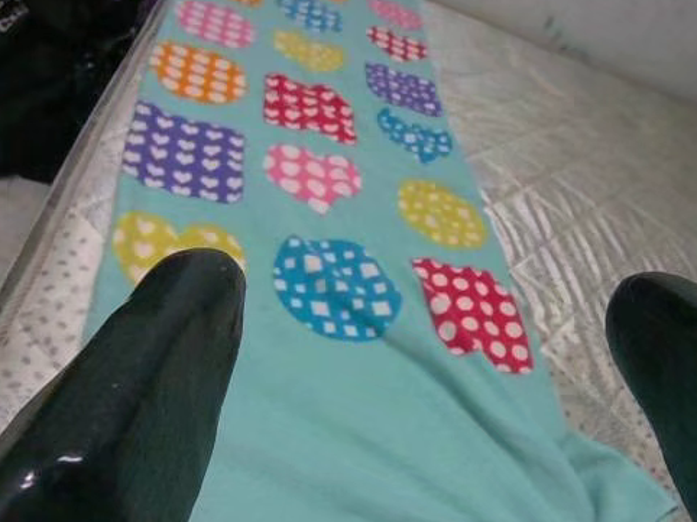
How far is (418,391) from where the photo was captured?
1.801 ft

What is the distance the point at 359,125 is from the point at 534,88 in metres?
0.588

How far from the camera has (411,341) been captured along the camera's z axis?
581 millimetres

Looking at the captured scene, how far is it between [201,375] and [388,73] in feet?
3.317

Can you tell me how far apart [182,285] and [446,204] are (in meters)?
0.732

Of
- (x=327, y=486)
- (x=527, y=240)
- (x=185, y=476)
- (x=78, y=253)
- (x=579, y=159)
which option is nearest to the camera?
(x=185, y=476)

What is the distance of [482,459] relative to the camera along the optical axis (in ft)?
1.694

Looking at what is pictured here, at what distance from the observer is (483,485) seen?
1.634ft

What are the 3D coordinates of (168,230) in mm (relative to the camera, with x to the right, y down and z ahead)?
(-175, -31, 586)

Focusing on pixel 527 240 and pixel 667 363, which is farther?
pixel 527 240

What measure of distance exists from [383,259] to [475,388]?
0.181m

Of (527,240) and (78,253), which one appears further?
(527,240)

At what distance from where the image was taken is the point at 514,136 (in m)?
1.039

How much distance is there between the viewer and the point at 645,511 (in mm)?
493

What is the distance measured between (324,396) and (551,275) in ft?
1.325

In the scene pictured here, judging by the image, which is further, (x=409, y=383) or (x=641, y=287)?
(x=409, y=383)

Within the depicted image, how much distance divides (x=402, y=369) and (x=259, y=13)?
71.5 cm

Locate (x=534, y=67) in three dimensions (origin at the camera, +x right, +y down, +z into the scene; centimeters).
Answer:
(44.8, -46.8, 136.3)

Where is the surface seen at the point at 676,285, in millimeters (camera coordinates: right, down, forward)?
(52, 4, 88)

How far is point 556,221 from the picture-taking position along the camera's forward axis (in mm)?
876

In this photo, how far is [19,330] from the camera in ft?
1.562

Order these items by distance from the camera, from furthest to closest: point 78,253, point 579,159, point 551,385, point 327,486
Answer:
point 579,159, point 551,385, point 78,253, point 327,486

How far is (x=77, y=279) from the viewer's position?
51.7cm
